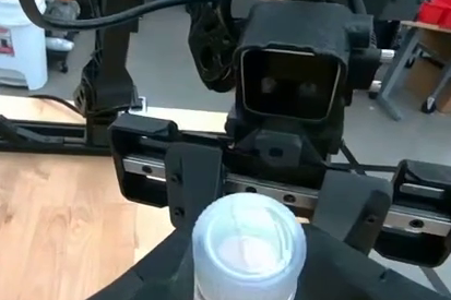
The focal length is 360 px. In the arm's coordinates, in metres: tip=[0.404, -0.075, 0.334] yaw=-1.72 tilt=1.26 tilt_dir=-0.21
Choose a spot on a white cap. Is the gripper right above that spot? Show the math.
White cap: pixel (249, 242)
Where the gripper would land: (243, 237)
Error right in the image ~ -0.001 m
Error up in the image ~ -0.008 m
Image right, in the arm's axes = (cos(yaw), sin(yaw)) = (cos(-1.72), sin(-1.72)) = (-0.149, -0.989)
Image up, in the arm's axes = (-sin(yaw), cos(yaw)) = (0.989, -0.149)
Move = error right * image right + error up * image up = -0.001 * (-0.149, -0.989) + (-0.008) * (0.989, -0.149) = (-0.008, 0.002) m
Goal = tip + move = (0.404, -0.075) + (-0.008, 0.002) = (0.396, -0.073) m
Distance to move = sqrt((-0.008)**2 + 0.002**2) = 0.008 m
Lined up (within 0.02 m)? 0.008 < 0.02, so yes
